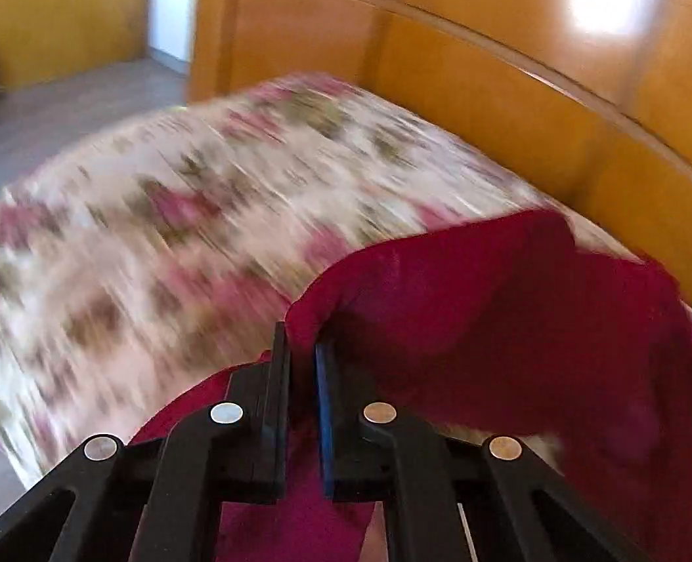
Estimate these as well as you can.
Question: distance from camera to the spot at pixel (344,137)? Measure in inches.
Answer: 16.1 in

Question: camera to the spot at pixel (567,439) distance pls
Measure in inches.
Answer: 9.1 in

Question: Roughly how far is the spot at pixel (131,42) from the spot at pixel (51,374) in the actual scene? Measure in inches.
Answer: 83.6 in

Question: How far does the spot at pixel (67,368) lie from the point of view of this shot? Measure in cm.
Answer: 19.1 cm

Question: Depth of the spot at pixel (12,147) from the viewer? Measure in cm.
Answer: 104.9 cm

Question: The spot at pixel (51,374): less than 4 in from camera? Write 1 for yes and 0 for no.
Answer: 0

